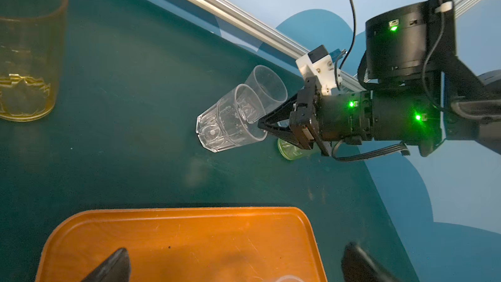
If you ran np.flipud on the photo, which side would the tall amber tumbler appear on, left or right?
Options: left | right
left
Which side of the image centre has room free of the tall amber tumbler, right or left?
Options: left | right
right
